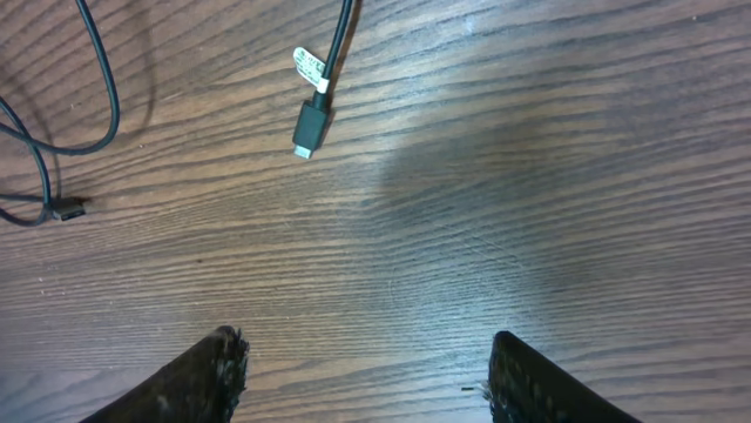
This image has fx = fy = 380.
From where the picture was taken, the plug located at (313,112) is about 16.8 cm away.
In the end effector frame, the vertical misalignment between the approach axis and the plug located at (313,112) is 4.1 cm up.
Horizontally, the plug located at (313,112) is offset from the gripper to the left.
